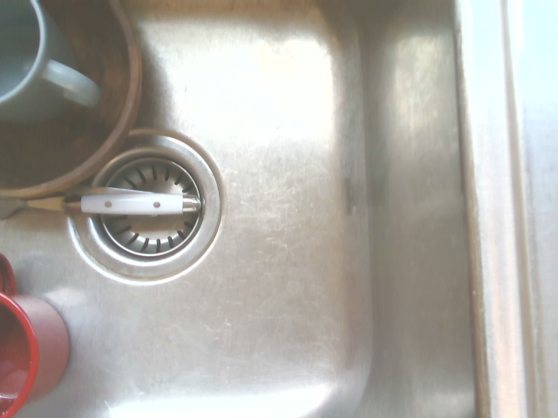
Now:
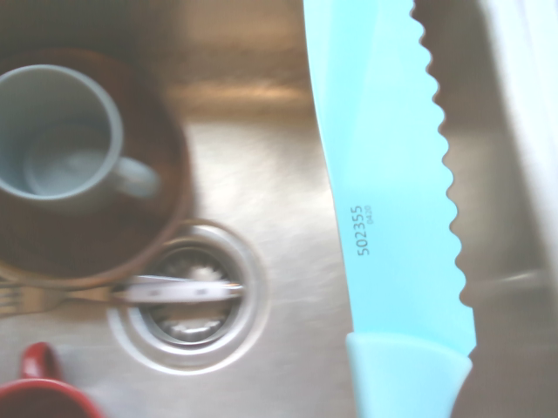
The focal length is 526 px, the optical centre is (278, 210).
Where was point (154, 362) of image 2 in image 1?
[109, 272]
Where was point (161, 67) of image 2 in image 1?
out of view
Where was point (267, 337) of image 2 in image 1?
[223, 251]
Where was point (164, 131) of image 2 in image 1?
[111, 32]
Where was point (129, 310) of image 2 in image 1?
[87, 220]
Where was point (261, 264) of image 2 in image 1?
[220, 177]
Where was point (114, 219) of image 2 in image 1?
[65, 127]
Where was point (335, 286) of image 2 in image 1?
[297, 202]
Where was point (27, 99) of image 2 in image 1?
out of view
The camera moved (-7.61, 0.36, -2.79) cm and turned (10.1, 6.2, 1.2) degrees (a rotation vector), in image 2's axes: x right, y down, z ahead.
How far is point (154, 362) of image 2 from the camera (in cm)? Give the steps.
Match in image 1: (109, 272)
Lens distortion: small
With the camera's turn undone = (109, 272) rotated by (-10.1, -6.2, -1.2) degrees = (38, 379)
Parallax in x = 38 - 154 = -116 px
Pixels from centre = 38 - 278 = -240 px
Depth = (focal length * move right - pixels from centre * move ahead) / parallax = (526 * (-7.61) - (-240) * (-2.79)) / (-116) = (-4002.86 - 669.6) / (-116) = -4672.46 / (-116) = 40.3 cm
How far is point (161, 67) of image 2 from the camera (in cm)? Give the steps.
Match in image 1: out of view, so can't triangulate
Depth by eye ≈ 45.5 cm
